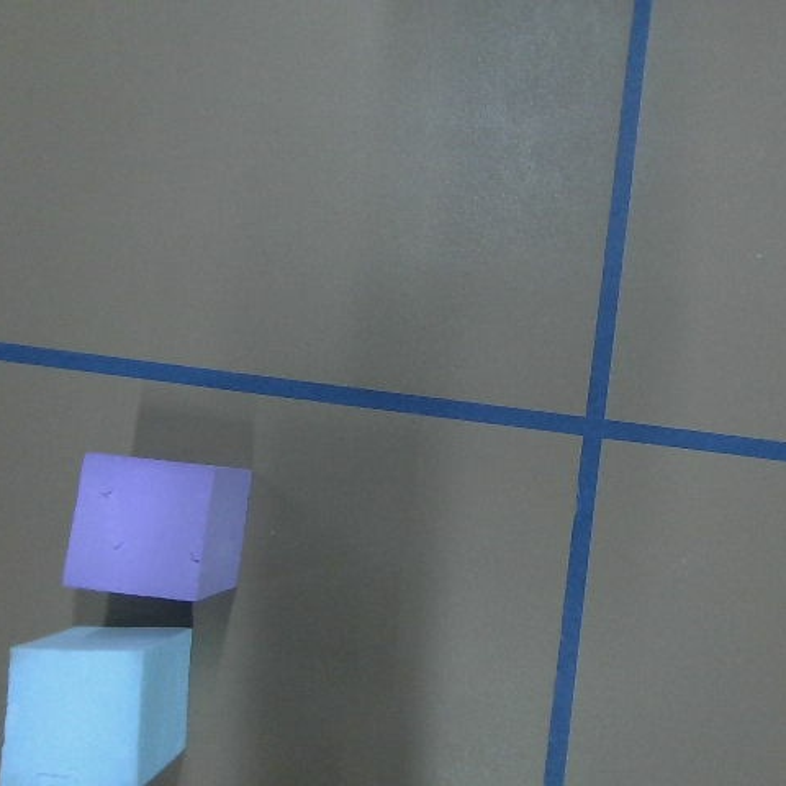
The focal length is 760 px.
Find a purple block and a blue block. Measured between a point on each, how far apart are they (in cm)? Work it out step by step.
Purple block: pixel (159, 524), depth ≈ 33.8 cm
Blue block: pixel (97, 695), depth ≈ 32.6 cm
Difference across the image ≈ 7.5 cm
Depth difference = 33.8 − 32.6 = 1.2 cm
Distance = √(difference across the image² + depth difference²) = √(7.5² + 1.2²) = 7.6 cm
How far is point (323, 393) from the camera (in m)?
0.405
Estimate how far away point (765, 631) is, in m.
0.383
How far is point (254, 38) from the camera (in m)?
0.433
